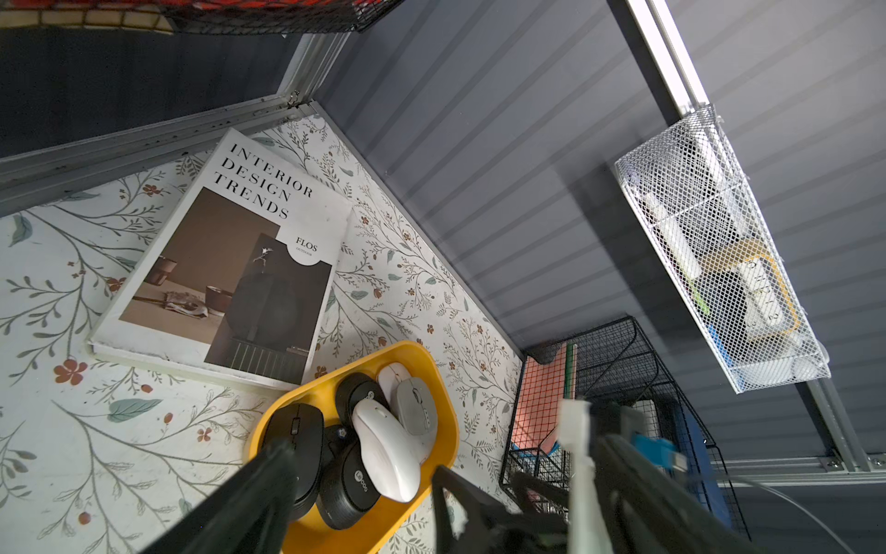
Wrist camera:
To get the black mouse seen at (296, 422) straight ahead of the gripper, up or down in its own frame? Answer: Down.
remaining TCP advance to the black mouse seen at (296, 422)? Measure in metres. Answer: 0.163 meters.
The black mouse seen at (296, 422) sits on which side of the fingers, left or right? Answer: Left.
